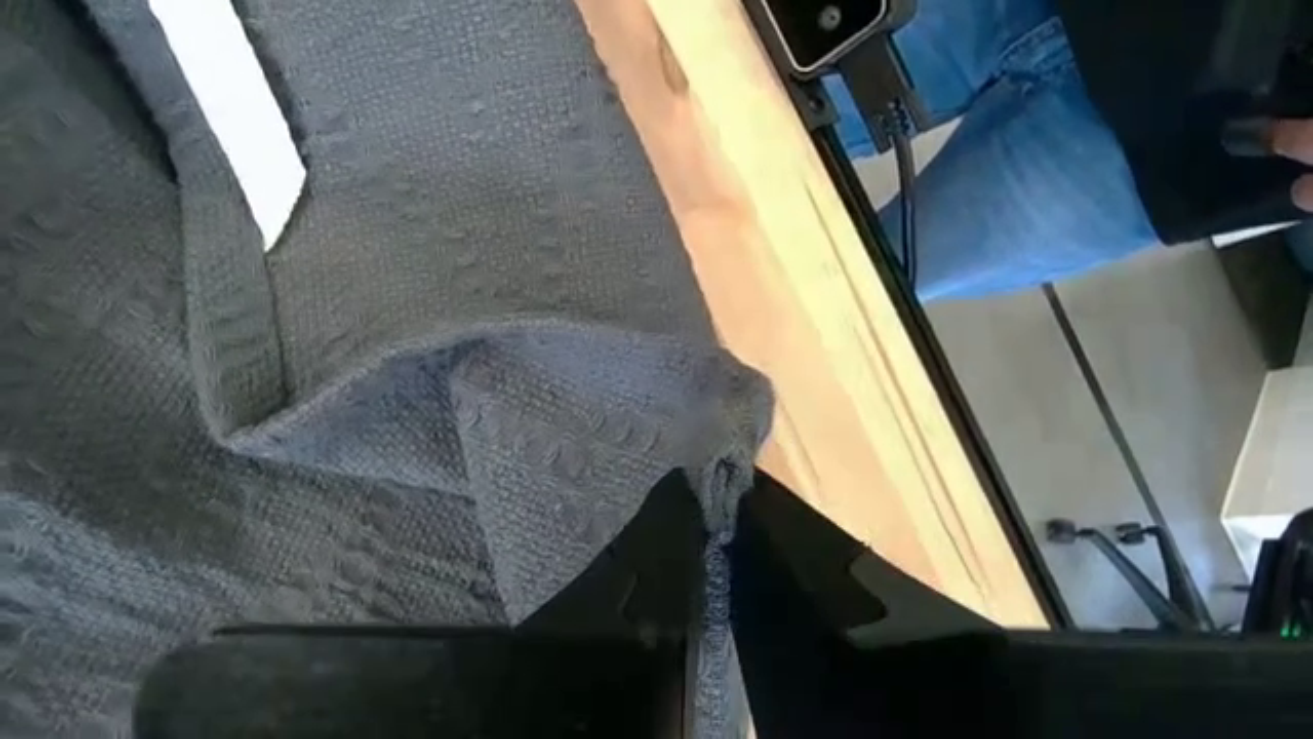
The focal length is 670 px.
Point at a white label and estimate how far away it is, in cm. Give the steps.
Position in the image: (228, 113)
Edges: (209, 125), (274, 94)
Size in pixels = sqrt((274 - 209)^2 + (125 - 94)^2) = 72 px
Real size ≈ 1.5 cm
Distance from the camera = focal length * real size / size in pixels = 670 * 1.5 / 72 = 14.0 cm
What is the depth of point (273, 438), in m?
0.135
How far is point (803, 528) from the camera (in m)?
0.080
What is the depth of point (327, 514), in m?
0.144
